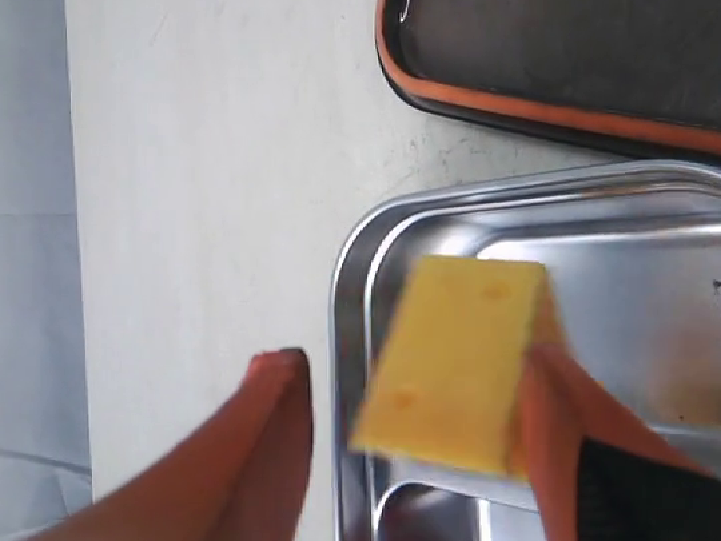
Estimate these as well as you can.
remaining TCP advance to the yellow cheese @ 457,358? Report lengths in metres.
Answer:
0.012 metres ahead.
